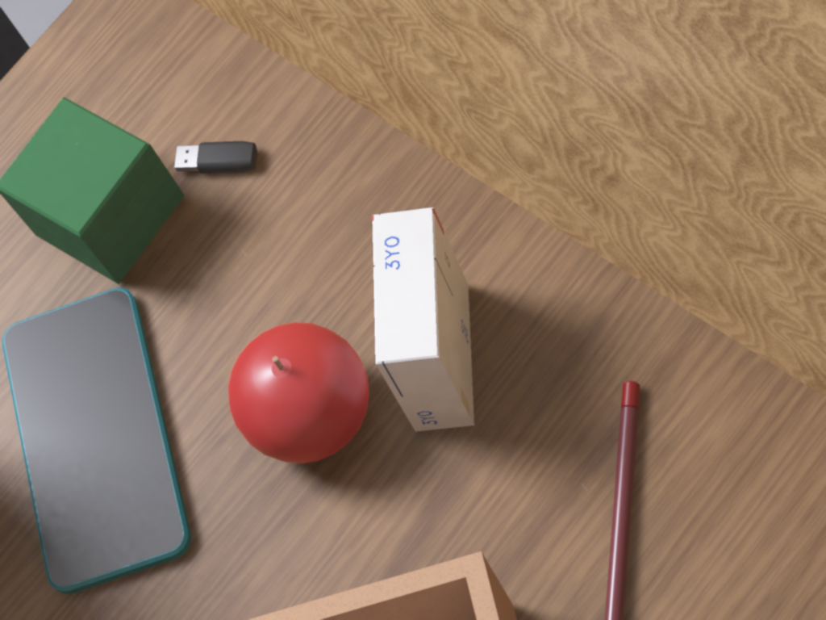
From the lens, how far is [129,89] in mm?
1031

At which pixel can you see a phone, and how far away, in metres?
(94, 441), 0.943 metres

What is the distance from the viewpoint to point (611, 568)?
867 millimetres

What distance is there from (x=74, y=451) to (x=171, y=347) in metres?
0.067

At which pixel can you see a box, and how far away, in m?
(422, 320), 0.852 m

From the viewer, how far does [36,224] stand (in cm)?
97.7

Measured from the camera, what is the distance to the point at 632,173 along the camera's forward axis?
818mm

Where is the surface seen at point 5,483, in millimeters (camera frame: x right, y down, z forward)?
(-191, 81, 953)

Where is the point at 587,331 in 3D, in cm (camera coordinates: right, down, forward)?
(7.9, 1.0, 92.2)

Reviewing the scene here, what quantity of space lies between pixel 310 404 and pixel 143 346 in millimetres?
118

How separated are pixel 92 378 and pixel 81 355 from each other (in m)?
0.014

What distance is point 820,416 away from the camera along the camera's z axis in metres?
0.882

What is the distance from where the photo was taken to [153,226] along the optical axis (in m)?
0.985

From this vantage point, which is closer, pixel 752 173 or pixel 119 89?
pixel 752 173

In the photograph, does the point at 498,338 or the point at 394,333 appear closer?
the point at 394,333

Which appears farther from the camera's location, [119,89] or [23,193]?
[119,89]

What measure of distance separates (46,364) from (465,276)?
8.00 inches

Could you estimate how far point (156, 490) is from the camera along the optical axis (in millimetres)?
926

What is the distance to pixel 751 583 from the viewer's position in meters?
0.859
